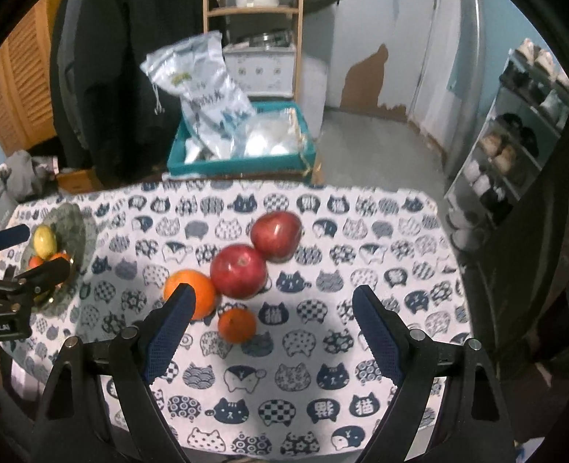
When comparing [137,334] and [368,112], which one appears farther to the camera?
[368,112]

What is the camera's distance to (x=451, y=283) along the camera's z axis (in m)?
0.275

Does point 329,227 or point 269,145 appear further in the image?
point 269,145

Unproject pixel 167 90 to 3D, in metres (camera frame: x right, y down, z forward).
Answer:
(-0.261, -0.319, 0.389)

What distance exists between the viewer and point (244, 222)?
35.5cm

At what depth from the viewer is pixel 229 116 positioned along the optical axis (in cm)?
50.4

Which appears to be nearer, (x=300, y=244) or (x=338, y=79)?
(x=300, y=244)

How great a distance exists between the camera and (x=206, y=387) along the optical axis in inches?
8.15

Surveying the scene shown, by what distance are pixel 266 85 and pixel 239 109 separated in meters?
0.145

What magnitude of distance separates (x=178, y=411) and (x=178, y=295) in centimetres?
20.4

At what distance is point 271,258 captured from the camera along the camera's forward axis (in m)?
0.291

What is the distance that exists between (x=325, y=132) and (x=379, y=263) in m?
1.129

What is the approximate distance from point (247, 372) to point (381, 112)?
1.792m

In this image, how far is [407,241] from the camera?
13.35 inches

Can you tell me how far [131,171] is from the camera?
2.451 ft

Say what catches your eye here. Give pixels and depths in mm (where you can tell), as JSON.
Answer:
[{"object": "bowl", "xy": [76, 225]}, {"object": "small orange", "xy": [236, 324], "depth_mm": 232}, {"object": "teal box", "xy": [243, 163], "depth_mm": 476}, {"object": "cat-print tablecloth", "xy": [320, 357], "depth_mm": 246}, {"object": "shoe rack", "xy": [521, 145]}]

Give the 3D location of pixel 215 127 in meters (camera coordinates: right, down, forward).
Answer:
(-0.168, -0.254, 0.495)

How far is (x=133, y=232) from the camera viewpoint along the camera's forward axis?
315 mm
